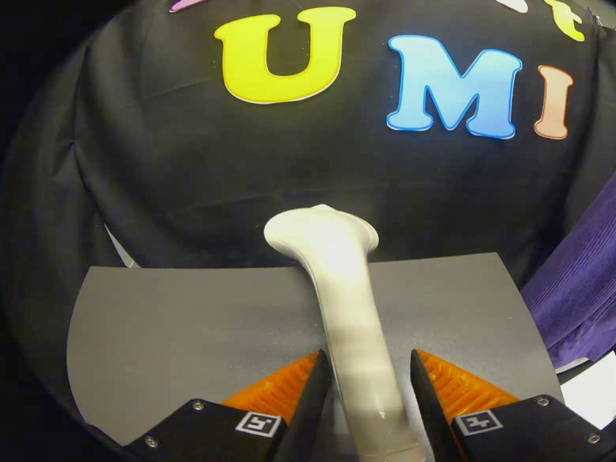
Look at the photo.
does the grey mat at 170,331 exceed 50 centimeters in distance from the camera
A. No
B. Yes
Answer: A.
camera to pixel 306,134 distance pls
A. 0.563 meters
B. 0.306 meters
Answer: A.
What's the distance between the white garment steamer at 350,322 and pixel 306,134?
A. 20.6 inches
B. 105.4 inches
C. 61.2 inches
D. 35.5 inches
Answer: A.
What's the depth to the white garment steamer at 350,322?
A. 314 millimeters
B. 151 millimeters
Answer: B.
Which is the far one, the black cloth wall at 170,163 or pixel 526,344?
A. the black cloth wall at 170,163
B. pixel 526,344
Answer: A.
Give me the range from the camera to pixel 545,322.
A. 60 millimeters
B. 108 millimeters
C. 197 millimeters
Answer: C.
